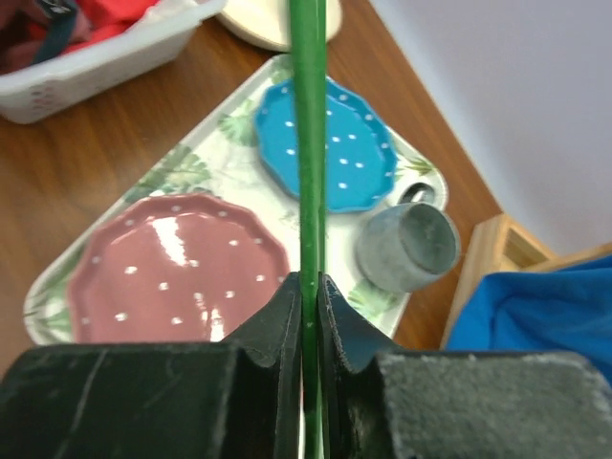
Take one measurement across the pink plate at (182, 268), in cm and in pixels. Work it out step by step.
Actual size ~ 18.7 cm
Opposite edges: (75, 269), (287, 266)
Size in the image = sqrt((287 - 75)**2 + (269 - 266)**2) = 212 px
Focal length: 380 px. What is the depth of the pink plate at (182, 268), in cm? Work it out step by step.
Depth = focal length * actual size / size in the image = 380 * 18.7 / 212 = 33.5 cm
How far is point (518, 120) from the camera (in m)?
0.585
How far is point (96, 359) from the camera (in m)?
0.033
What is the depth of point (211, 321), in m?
0.346
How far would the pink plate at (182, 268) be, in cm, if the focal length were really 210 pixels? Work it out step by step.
Depth = focal length * actual size / size in the image = 210 * 18.7 / 212 = 18.5 cm
